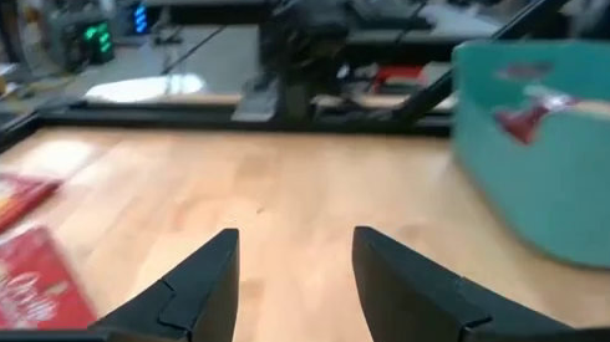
Q: Getting the popcorn bag at (0, 286) to the basket at (564, 183) means moving it which way on screen, right or left?
A: right
Q: Which direction in the image, down or up, should the popcorn bag at (0, 286) be moved toward the basket at (564, 183)?
A: up
Q: Is 0.095m of forward travel too little to carry the fingertips to the point where they line up with the popcorn bag at (0, 286)? Yes or no?
A: yes
